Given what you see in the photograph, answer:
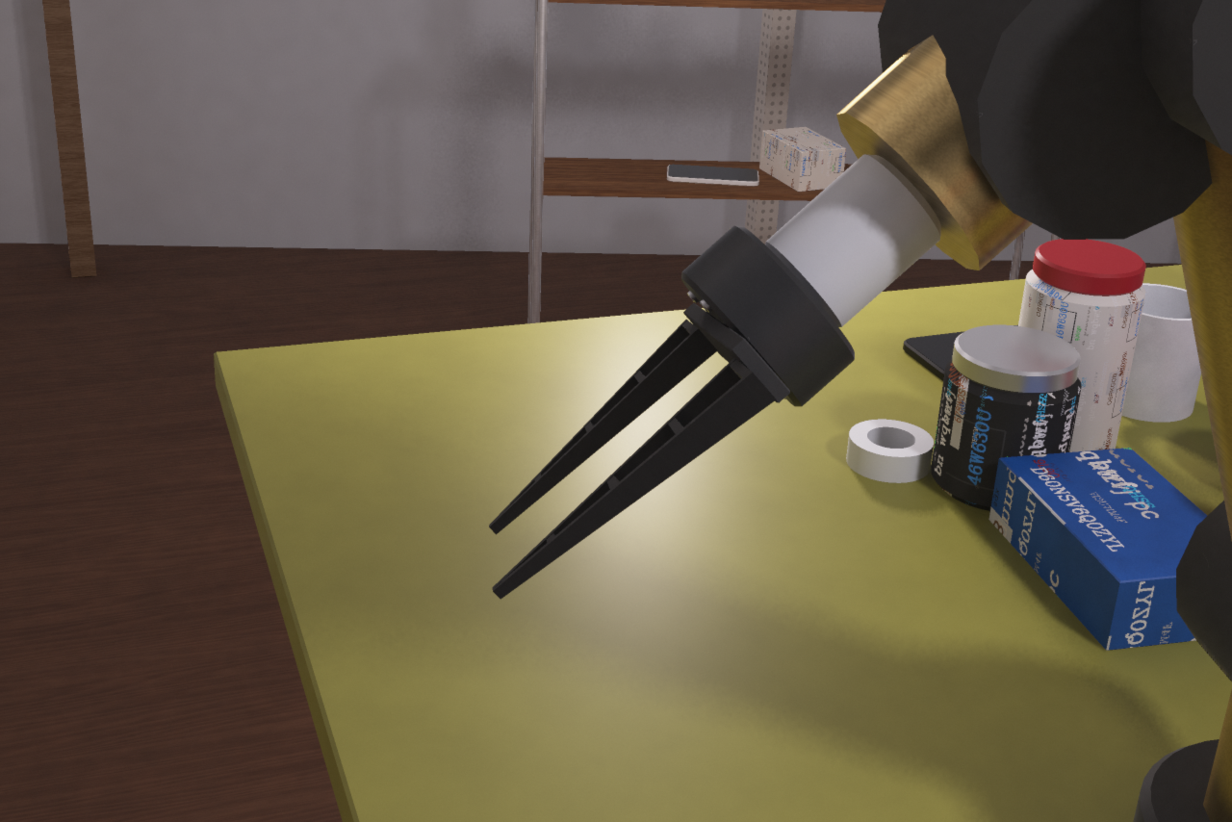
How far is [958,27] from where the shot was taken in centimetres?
55.5

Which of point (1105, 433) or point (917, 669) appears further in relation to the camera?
point (1105, 433)

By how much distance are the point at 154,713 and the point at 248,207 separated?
1907 mm

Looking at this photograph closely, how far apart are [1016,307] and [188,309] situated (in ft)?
8.623

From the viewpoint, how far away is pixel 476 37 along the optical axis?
3836mm

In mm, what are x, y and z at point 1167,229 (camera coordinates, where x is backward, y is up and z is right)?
(-4167, 459, 1395)

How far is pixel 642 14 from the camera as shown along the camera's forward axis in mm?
3840

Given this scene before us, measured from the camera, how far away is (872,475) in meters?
1.072

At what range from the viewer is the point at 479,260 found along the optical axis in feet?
13.152

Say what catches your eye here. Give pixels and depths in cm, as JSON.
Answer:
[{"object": "box", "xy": [1100, 539], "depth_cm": 92.3}]

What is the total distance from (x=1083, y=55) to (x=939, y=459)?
0.545 meters

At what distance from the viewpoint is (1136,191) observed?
0.555 meters

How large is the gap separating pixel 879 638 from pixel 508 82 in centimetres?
314.3

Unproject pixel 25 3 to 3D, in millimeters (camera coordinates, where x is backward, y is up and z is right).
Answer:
(-3733, 925, -1339)

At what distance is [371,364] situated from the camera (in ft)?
3.941

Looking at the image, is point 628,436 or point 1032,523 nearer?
point 1032,523

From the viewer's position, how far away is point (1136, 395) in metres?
1.167

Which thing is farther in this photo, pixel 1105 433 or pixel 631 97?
pixel 631 97
